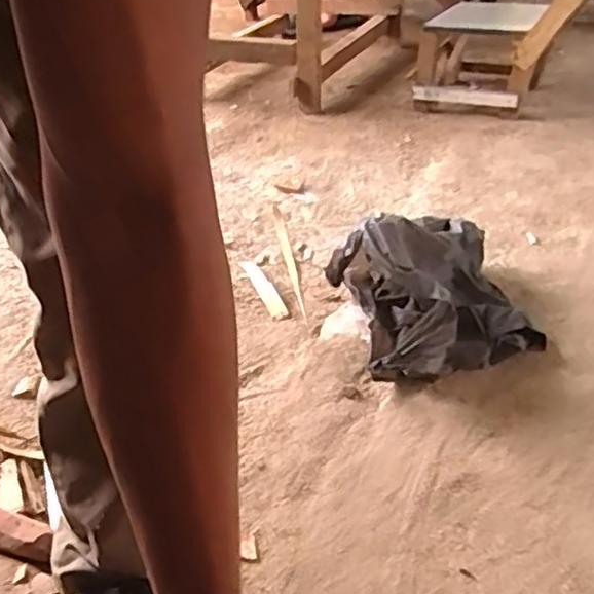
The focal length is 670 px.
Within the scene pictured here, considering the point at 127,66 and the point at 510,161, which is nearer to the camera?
the point at 127,66

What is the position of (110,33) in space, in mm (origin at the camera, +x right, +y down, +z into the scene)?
(-58, -82, 203)

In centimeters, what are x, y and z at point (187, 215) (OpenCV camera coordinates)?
(-4.4, -3.3, 26.6)

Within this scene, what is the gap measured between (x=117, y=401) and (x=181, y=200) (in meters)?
0.098

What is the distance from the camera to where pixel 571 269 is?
1179 mm

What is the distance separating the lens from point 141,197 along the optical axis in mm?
250

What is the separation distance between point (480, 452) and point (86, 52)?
738 mm

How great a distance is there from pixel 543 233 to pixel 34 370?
2.962ft

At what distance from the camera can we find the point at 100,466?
505 mm

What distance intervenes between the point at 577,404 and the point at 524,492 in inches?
6.83

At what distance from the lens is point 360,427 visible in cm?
87.4

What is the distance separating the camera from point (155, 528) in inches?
12.34

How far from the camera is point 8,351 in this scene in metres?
0.983

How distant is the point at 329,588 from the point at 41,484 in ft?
1.153

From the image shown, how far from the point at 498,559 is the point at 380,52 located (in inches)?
72.04

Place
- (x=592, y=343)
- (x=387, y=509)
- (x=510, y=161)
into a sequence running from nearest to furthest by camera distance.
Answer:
1. (x=387, y=509)
2. (x=592, y=343)
3. (x=510, y=161)

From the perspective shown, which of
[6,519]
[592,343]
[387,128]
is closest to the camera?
[6,519]

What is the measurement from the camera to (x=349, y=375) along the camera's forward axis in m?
0.951

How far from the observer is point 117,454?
0.308 m

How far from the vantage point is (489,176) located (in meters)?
1.457

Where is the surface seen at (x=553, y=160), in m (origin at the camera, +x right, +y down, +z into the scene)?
(0.532, -0.288, 1.511)

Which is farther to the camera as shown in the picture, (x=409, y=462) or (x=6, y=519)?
(x=409, y=462)

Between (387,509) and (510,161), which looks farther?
(510,161)
